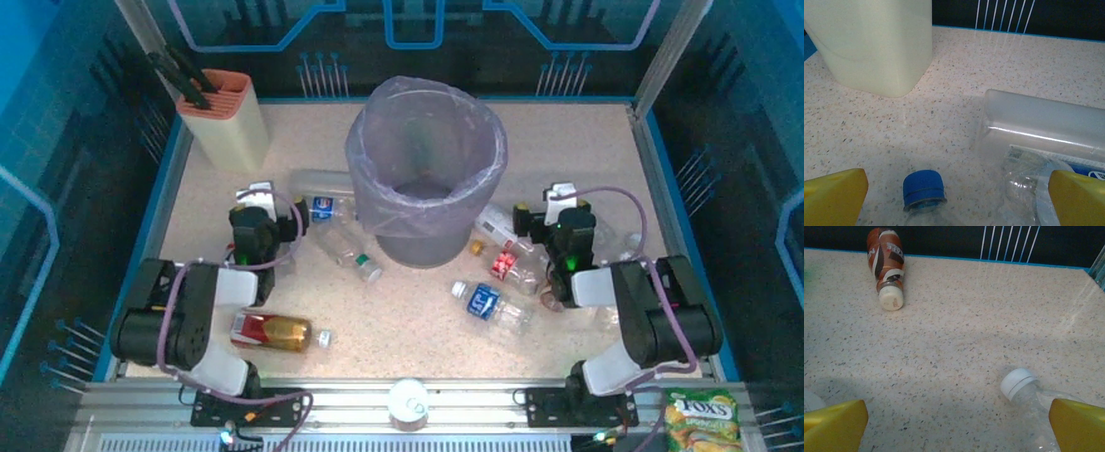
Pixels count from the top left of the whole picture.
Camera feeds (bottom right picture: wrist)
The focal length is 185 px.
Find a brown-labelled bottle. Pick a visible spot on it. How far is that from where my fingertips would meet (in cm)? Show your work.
Where the fingertips would meet: at (957, 409), depth ≈ 9.3 cm
Brown-labelled bottle: at (886, 260), depth ≈ 27.4 cm
Forward = object depth - fingertip depth = 27.4 - 9.3 = 18.1 cm
Right of the fingertips ≈ -10.4 cm
Down from the fingertips ≈ -15.5 cm
Distance = √(forward² + right² + down²) = √(18.1² + (-10.4)² + (-15.5)²) = 26.0 cm
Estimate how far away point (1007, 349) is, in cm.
22.7
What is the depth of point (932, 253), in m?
0.426
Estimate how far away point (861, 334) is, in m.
0.231
